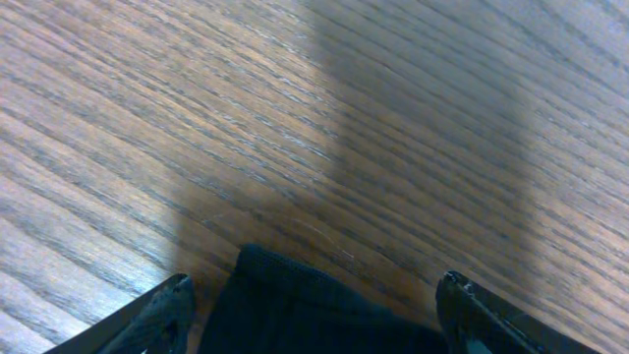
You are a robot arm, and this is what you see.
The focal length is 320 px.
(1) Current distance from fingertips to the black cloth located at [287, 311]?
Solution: roughly 0.013 m
